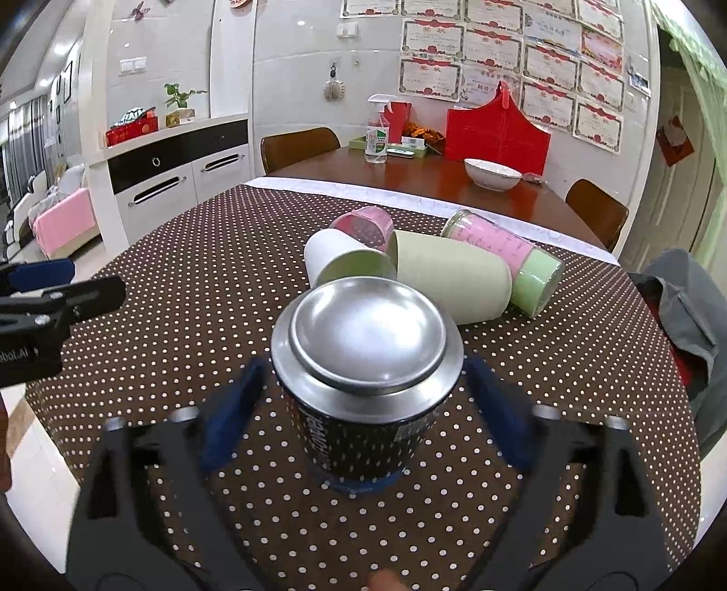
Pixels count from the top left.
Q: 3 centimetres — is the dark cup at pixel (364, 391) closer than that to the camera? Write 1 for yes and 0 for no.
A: 0
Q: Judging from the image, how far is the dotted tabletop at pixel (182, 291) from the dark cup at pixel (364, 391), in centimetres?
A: about 28.5 centimetres
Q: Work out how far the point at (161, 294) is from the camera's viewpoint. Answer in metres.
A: about 0.259 metres
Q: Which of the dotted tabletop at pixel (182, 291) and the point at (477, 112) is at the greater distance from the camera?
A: the point at (477, 112)
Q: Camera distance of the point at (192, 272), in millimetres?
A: about 295 millimetres
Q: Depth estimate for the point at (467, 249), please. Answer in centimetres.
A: about 22.6 centimetres
